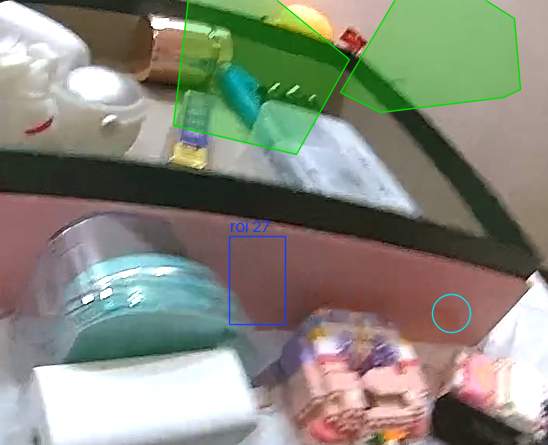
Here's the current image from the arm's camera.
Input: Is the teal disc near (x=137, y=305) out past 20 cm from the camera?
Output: No
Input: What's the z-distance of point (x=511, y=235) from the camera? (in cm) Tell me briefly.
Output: The distance between the lens and point (x=511, y=235) is 21.8 cm.
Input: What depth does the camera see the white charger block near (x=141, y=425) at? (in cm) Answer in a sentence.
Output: The scene depth at the white charger block near (x=141, y=425) is 8.6 cm.
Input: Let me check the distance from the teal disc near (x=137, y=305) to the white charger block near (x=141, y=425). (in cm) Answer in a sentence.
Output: Measured in 3D, the distance from the teal disc near (x=137, y=305) to the white charger block near (x=141, y=425) is 2.6 cm.
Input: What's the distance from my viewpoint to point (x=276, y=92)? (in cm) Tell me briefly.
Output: The z-distance from the camera to point (x=276, y=92) is 29.1 cm.
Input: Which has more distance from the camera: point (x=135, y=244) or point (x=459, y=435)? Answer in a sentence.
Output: From the camera's viewpoint, the farther of point (x=459, y=435) and point (x=135, y=244) is point (x=459, y=435).
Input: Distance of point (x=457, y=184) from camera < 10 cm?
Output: No
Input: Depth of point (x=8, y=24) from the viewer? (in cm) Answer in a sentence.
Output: From the viewpoint of this photo, point (x=8, y=24) is 19.0 cm away.
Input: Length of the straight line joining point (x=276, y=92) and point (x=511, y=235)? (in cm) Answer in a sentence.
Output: Point (x=511, y=235) lies at a distance from point (x=276, y=92) of about 15.7 cm.
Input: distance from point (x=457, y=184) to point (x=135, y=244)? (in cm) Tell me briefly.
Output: The distance of point (x=457, y=184) from point (x=135, y=244) is about 19.9 cm.
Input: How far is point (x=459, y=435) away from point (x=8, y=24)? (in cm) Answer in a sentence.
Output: The segment joining point (x=459, y=435) and point (x=8, y=24) has a length of 25.9 cm.
